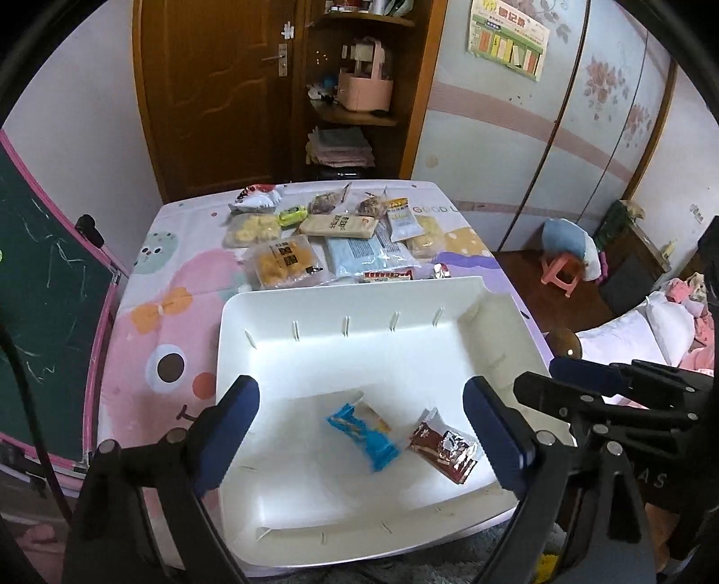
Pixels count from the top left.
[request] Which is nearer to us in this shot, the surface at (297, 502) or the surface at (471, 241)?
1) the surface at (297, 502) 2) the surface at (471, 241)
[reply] 1
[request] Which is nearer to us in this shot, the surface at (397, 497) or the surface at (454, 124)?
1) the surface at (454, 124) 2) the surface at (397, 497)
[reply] 2
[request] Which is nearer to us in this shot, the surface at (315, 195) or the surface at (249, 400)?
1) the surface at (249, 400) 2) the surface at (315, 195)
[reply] 1
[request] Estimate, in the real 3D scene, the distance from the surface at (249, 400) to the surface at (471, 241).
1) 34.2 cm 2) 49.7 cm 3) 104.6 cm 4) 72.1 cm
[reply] 2
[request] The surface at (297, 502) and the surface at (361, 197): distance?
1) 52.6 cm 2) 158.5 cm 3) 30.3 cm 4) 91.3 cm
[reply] 1
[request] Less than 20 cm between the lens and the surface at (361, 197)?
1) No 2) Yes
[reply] 1
